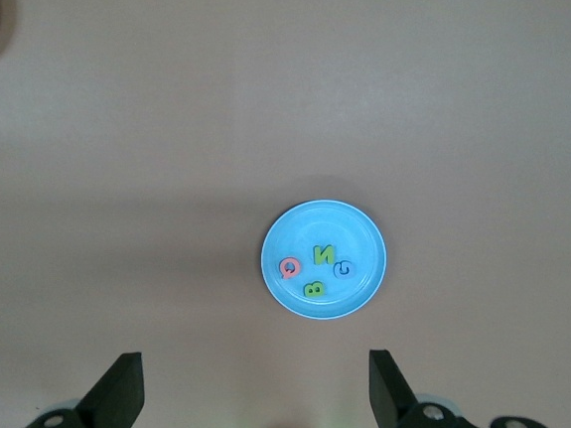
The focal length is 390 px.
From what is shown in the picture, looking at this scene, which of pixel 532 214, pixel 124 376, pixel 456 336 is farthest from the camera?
pixel 456 336

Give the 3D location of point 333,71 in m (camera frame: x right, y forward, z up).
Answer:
(0.071, 0.580, 0.215)

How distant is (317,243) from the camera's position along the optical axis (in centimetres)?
62.5

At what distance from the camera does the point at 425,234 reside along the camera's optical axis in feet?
2.044

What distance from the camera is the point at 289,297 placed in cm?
63.4

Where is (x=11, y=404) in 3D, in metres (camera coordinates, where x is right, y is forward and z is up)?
(-0.508, 0.696, -0.353)

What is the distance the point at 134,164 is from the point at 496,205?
1.902 ft

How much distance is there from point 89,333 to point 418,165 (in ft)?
2.052

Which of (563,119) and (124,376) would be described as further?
(563,119)

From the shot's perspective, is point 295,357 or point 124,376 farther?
point 295,357

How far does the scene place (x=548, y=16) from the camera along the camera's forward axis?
559 mm

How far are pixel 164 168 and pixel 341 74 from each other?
1.018ft

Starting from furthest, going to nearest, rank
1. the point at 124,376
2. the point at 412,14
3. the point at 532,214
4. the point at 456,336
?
the point at 456,336 > the point at 532,214 > the point at 412,14 > the point at 124,376

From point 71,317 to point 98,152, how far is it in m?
0.294

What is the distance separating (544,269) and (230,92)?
58.1 cm

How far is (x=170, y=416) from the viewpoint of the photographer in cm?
69.5

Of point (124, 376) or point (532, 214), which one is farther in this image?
point (532, 214)

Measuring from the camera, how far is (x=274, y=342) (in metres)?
0.663

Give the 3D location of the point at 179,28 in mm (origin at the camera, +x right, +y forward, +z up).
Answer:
(-159, 572, 278)

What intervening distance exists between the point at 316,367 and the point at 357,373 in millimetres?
74

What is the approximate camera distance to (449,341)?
656 mm

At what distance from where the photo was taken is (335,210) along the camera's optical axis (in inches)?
24.02

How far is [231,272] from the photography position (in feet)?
2.103
